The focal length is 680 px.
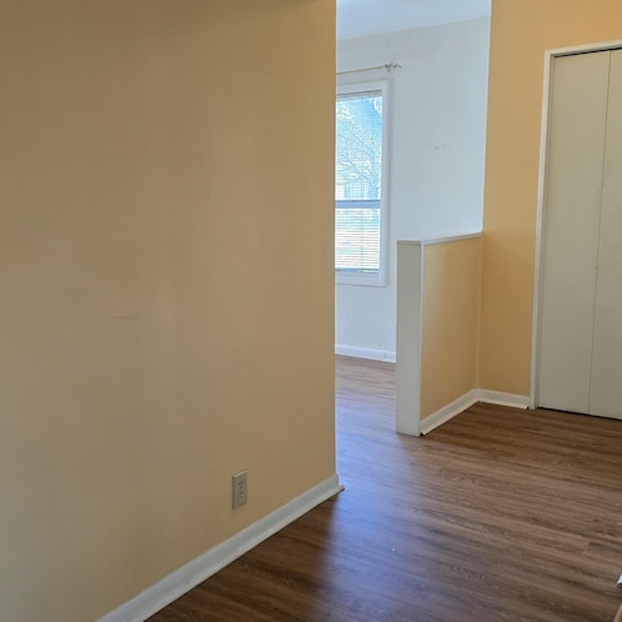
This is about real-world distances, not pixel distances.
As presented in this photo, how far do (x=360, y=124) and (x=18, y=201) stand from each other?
4192 mm

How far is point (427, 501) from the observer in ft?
9.75

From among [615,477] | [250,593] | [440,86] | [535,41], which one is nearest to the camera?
[250,593]

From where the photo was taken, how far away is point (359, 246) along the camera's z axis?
568 cm

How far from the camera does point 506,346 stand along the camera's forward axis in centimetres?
435

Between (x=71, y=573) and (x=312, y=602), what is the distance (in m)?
0.78

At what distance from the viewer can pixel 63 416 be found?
184cm

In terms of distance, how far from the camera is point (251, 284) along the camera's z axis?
8.13ft

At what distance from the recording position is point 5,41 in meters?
1.61

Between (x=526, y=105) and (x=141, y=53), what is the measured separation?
2830 mm

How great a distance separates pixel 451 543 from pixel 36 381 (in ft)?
5.48

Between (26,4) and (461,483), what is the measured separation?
2.57 meters

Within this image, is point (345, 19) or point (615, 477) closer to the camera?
point (615, 477)

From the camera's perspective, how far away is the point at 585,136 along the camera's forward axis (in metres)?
3.99

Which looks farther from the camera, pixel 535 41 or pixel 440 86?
pixel 440 86

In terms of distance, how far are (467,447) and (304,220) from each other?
5.44 feet

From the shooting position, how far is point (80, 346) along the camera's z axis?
73.4 inches

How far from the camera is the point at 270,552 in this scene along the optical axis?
8.29ft

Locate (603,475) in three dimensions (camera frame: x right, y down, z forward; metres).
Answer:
(1.39, 0.78, 3.26)

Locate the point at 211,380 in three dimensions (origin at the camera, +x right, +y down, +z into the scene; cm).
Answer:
(-34, 24, 234)

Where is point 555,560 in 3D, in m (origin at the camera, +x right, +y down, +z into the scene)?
(0.89, 0.91, 2.49)

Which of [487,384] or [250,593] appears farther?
[487,384]

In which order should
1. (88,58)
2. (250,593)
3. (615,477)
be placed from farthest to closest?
(615,477), (250,593), (88,58)
